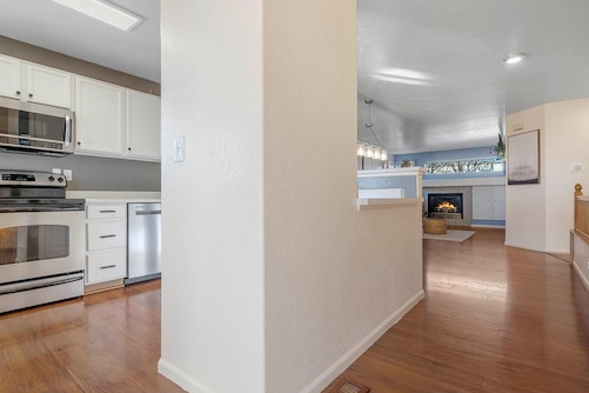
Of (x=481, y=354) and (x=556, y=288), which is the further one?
(x=556, y=288)

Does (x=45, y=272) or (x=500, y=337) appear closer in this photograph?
(x=500, y=337)

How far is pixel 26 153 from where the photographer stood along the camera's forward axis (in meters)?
2.80

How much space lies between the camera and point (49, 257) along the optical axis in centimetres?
255

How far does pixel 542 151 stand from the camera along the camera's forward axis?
5260 millimetres

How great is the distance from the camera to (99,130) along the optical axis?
3.16 m

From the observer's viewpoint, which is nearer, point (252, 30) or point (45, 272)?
point (252, 30)

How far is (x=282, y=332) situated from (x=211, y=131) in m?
0.92

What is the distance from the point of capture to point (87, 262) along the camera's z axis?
2.78m

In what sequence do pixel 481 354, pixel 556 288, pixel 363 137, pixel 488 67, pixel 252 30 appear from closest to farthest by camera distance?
1. pixel 252 30
2. pixel 481 354
3. pixel 556 288
4. pixel 488 67
5. pixel 363 137

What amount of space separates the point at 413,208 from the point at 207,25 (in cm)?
210

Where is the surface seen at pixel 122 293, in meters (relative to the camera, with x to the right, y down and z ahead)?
(-1.71, 0.96, 2.86)

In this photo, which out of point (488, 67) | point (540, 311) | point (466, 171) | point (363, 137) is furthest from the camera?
point (466, 171)

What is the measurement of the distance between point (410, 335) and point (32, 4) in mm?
3742

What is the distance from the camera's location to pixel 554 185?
16.9 ft

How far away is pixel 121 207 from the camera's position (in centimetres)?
305

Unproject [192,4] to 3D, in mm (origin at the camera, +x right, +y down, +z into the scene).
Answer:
(-497, -920, 1436)

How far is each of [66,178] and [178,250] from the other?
2.47 m

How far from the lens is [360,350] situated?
69.8 inches

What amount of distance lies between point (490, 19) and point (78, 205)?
4.12 meters

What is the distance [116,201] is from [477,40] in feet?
13.1

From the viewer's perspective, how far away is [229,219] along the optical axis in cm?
125

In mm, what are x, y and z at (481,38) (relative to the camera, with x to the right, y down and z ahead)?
(1820, -1548, 3094)
